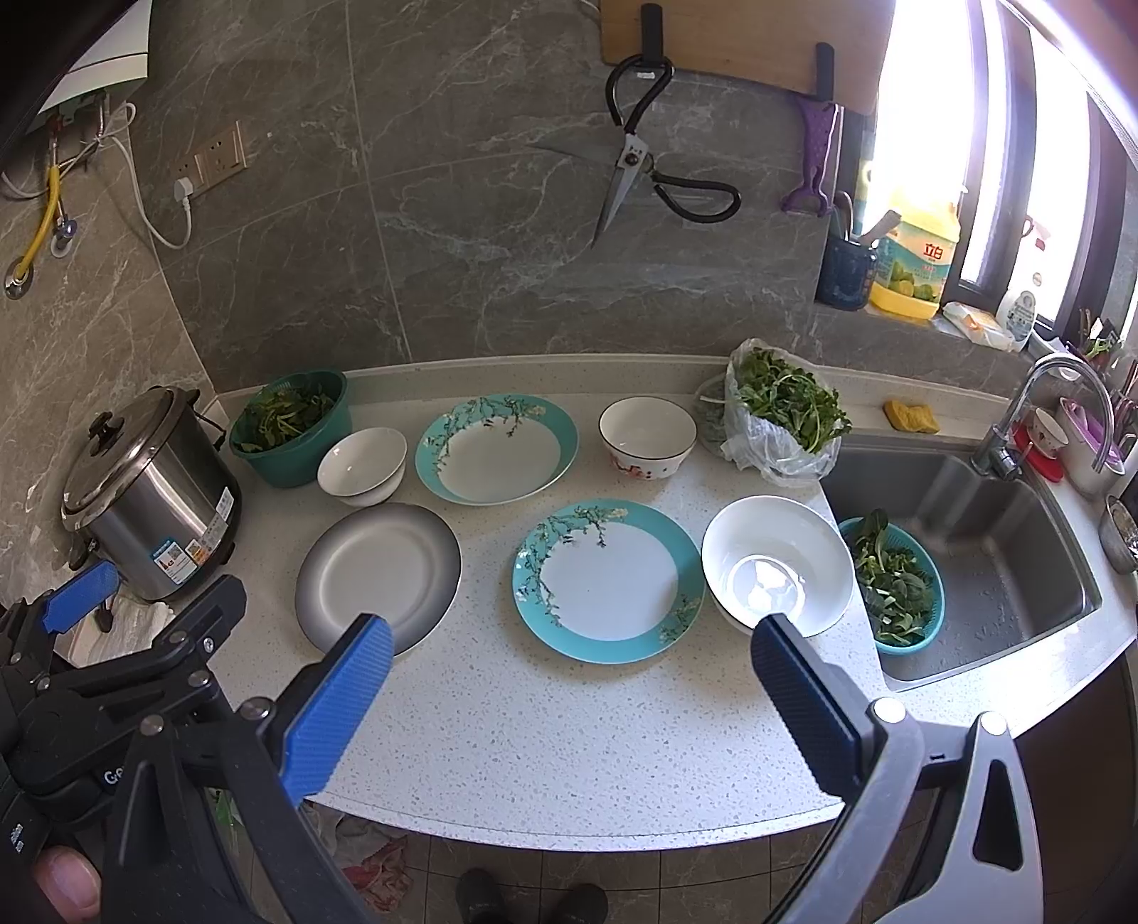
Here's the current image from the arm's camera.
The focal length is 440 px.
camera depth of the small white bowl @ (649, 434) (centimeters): 52.2
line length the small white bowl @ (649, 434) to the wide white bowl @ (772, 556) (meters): 0.207
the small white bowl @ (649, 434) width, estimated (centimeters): 10.9
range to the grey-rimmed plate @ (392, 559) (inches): 17.4
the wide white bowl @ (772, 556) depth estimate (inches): 16.8
